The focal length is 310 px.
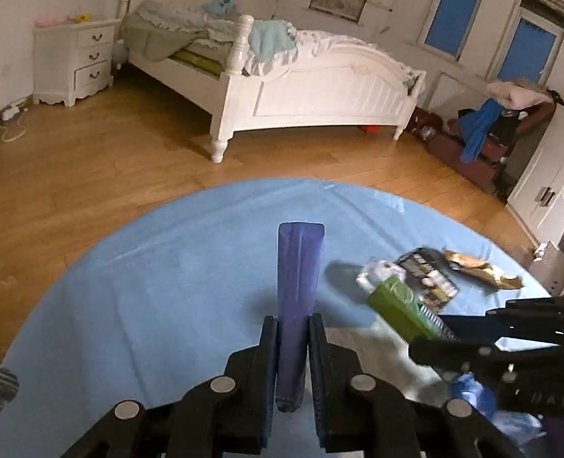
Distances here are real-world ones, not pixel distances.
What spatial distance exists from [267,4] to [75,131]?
109.45 inches

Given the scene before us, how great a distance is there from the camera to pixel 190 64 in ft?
4.847

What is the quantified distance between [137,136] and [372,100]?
1.584 meters

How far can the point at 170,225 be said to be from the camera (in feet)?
0.723

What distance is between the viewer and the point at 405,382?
0.560 feet

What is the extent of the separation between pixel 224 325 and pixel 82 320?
3.38 inches

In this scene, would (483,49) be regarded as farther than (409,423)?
Yes

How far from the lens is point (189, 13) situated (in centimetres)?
171.8

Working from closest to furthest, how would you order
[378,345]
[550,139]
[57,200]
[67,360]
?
[67,360] < [378,345] < [57,200] < [550,139]

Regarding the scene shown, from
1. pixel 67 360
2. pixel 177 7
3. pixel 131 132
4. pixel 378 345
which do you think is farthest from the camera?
pixel 177 7

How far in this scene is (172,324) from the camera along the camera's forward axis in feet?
0.540

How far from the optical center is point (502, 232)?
180.2cm

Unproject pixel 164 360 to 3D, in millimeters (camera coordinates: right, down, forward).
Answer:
(-63, 69, 147)

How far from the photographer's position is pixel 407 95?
234.0cm

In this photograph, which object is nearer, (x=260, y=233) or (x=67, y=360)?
(x=67, y=360)

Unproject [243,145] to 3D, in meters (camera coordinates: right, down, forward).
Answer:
(-0.212, -0.467, 1.680)

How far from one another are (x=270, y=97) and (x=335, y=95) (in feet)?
1.731

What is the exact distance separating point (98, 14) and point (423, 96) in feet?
11.385

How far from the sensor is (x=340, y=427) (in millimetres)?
63

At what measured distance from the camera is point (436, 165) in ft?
7.932

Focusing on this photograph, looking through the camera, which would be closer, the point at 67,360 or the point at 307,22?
the point at 67,360

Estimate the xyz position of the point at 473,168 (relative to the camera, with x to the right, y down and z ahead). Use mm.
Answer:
(1679, -560, 2343)

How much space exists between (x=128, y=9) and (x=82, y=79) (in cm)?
102.0
